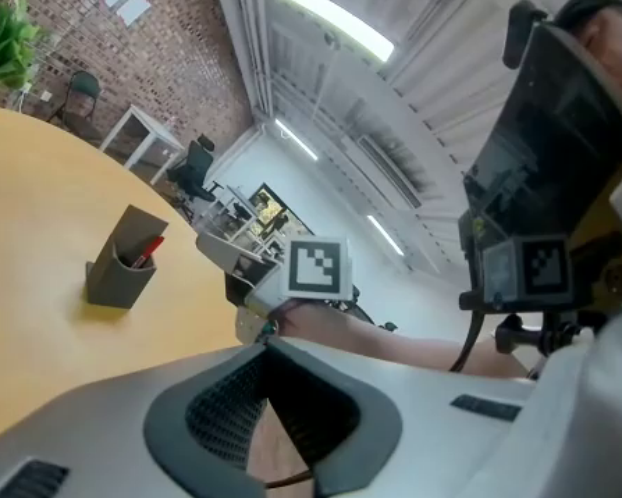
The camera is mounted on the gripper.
camera-nearest of the pen holder seen at (121, 271) and the red marker seen at (155, 245): pen holder
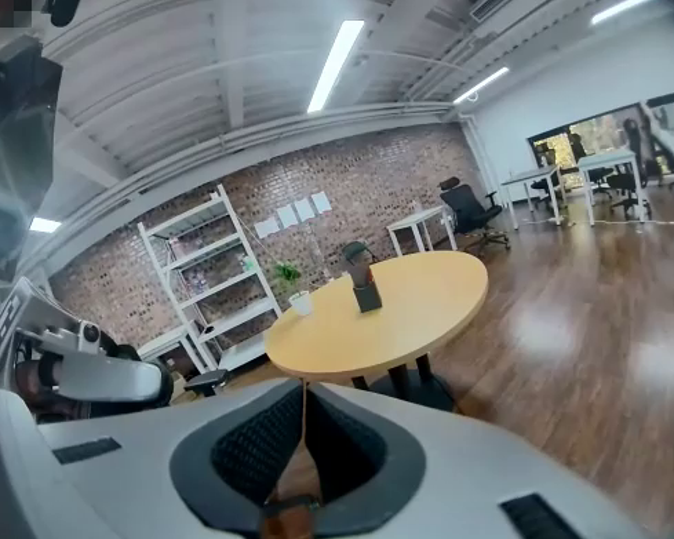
camera-nearest of point (378, 149) and point (488, 365): point (488, 365)
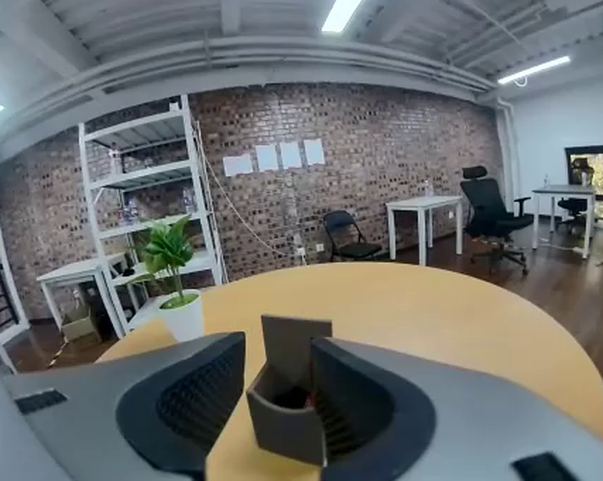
camera-nearest of point (124, 191) and point (134, 178): point (134, 178)
